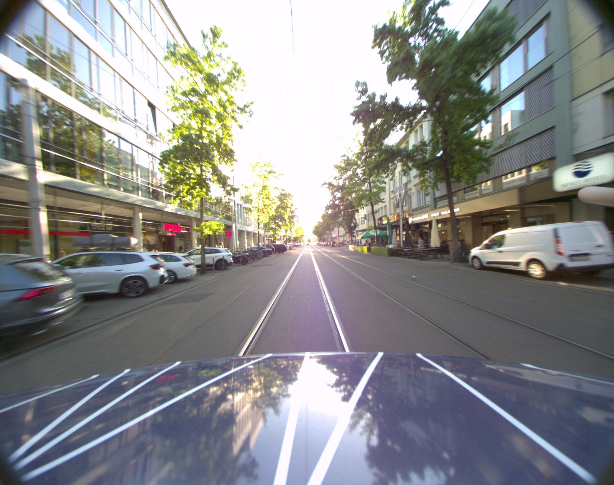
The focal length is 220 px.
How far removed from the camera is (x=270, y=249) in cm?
2981

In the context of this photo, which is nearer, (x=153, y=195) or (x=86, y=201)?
(x=86, y=201)

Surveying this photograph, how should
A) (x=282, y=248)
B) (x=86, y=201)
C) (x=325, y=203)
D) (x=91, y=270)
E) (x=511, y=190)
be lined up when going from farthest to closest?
(x=325, y=203)
(x=282, y=248)
(x=511, y=190)
(x=86, y=201)
(x=91, y=270)

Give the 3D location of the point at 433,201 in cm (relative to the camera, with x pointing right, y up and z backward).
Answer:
(1254, 432, -2160)

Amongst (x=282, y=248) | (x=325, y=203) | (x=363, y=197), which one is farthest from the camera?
(x=325, y=203)

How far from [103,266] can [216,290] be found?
4.07 metres

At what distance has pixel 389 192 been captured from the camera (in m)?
33.6

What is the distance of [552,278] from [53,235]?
882 inches

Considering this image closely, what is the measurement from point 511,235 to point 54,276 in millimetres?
13574

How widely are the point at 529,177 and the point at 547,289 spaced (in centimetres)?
968

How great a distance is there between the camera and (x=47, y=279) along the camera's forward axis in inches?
165

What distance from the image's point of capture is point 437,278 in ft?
28.8

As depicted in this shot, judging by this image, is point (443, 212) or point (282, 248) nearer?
point (443, 212)

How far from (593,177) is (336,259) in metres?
14.8

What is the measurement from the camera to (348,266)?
14208 mm

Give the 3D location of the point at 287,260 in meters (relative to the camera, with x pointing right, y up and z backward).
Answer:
(-2.10, -1.52, -21.66)

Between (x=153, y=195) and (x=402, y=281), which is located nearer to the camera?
(x=402, y=281)

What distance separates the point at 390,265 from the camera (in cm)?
1371

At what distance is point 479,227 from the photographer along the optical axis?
1690cm

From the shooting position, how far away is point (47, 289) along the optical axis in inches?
158

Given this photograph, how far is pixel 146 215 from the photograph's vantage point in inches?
588

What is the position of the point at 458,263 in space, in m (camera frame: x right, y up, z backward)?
(8.81, -1.12, -12.67)

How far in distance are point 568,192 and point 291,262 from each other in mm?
16174
